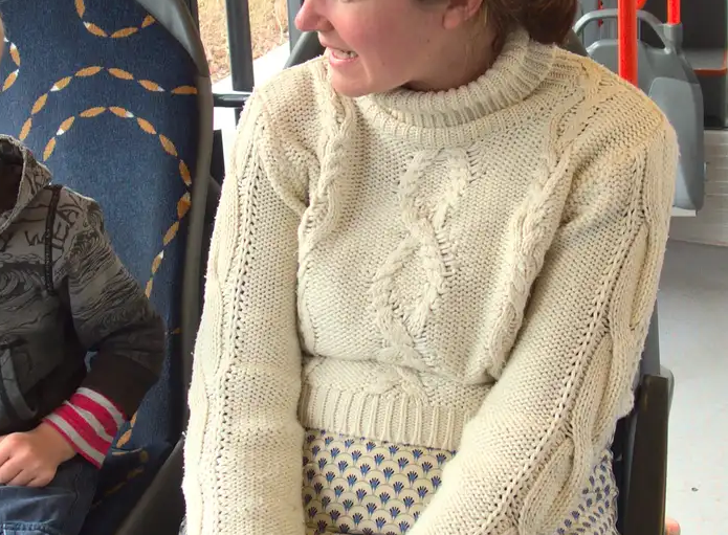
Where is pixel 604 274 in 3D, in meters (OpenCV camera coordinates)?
(0.26, 0.01, 1.54)

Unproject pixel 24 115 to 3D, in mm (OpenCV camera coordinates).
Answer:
(-514, -231, 2153)

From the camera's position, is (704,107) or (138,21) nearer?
(138,21)

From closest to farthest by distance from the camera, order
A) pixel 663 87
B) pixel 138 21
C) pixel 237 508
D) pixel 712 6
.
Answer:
pixel 237 508
pixel 138 21
pixel 663 87
pixel 712 6

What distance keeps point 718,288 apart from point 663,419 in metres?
3.04

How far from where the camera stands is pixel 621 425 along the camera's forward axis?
69.8 inches

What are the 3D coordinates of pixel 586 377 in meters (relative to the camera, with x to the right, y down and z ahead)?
(0.24, 0.12, 1.54)

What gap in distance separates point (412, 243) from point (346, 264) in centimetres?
8

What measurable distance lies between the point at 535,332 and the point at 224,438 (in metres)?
0.36

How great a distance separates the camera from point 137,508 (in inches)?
72.4

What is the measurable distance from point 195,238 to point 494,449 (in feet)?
2.34

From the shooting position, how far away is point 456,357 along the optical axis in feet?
5.20

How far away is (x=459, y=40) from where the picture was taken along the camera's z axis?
1.60m

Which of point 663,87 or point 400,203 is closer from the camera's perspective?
point 400,203

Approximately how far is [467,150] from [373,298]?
0.66ft

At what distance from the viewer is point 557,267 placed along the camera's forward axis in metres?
1.55

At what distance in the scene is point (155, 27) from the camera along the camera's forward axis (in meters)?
2.09

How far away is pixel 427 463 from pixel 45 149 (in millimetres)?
869

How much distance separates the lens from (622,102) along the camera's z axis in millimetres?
1621

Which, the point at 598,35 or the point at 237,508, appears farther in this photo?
the point at 598,35

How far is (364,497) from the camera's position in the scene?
5.18 feet

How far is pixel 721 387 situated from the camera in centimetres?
392

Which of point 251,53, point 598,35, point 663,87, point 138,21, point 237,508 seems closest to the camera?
point 237,508
